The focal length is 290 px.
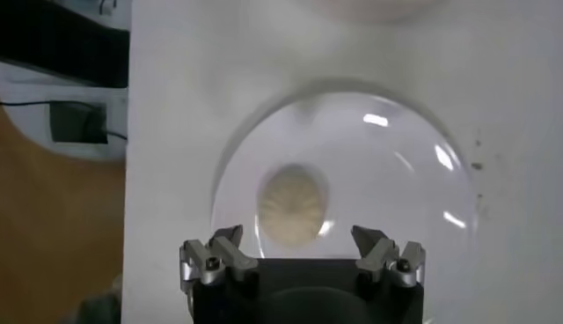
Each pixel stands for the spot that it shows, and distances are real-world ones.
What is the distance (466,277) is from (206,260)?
12.77 inches

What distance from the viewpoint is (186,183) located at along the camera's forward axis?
1.107 feet

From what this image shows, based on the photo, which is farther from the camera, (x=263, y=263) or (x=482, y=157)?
(x=482, y=157)

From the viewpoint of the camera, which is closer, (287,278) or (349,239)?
(287,278)

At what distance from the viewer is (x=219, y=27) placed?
0.338 m

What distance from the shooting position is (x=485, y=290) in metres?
0.339

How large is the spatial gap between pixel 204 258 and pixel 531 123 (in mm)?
404

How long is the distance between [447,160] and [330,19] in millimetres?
212

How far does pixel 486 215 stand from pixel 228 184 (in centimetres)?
30.7

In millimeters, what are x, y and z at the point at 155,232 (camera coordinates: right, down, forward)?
(-153, 82, 338)

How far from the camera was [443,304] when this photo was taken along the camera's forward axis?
32.9 cm

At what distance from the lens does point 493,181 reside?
13.47 inches

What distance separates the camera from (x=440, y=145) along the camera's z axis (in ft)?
1.063

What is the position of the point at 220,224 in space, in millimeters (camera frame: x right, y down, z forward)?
(-74, 70, 333)

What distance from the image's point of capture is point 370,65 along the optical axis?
34.0 cm

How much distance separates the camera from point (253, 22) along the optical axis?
0.338m

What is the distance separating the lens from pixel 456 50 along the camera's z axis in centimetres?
34.3

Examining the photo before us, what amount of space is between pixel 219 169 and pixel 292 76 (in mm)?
139

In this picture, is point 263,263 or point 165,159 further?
point 165,159

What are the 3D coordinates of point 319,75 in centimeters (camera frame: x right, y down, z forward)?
(4.1, -10.3, 33.9)

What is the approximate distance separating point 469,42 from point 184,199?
1.273 feet
